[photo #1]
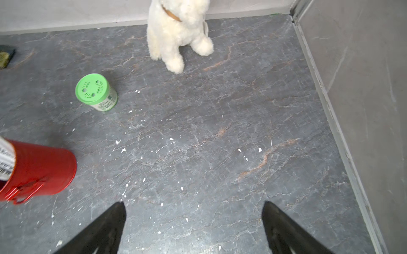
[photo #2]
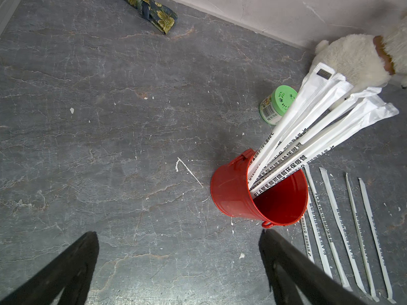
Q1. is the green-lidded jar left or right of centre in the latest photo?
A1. Right

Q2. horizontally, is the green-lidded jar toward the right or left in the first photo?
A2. Left

